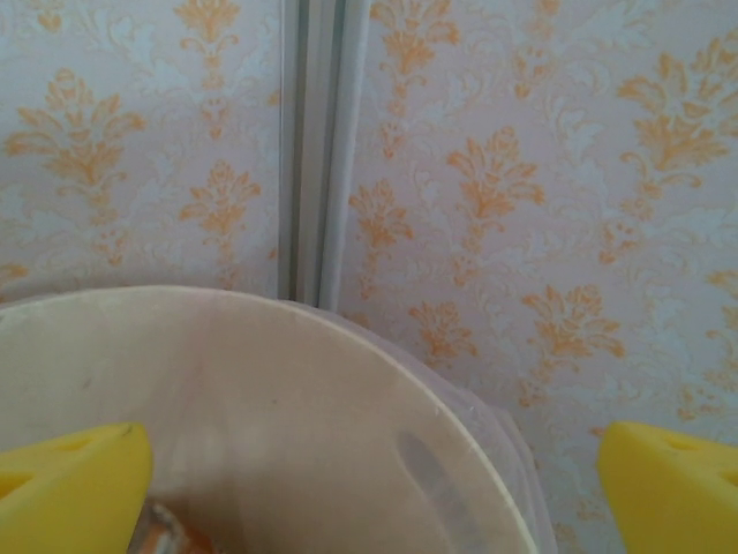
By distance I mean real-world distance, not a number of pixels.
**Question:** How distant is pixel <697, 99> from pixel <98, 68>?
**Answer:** 25.5cm.

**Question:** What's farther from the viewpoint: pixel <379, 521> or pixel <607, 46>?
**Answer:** Pixel <379, 521>.

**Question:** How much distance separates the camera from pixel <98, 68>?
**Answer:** 20.3cm.

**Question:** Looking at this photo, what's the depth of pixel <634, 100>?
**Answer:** 18.9cm.

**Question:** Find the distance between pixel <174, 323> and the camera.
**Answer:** 21.7cm.

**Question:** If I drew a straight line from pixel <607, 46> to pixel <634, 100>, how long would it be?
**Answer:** 2.6cm.

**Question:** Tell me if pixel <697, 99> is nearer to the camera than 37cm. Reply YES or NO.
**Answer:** YES.

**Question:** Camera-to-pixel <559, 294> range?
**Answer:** 25.0cm.

